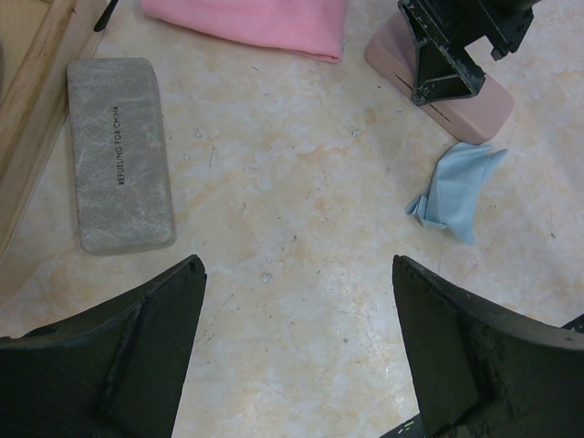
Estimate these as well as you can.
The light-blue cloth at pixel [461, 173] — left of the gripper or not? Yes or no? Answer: no
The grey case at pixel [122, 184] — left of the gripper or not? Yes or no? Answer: yes
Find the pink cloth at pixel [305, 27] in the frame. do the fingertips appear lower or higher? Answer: lower
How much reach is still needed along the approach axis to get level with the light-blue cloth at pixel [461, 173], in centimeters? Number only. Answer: 19.3
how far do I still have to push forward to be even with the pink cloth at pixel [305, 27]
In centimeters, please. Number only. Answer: 29.3
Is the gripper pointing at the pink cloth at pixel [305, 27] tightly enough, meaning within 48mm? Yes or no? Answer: yes
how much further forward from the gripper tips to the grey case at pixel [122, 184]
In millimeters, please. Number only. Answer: 113
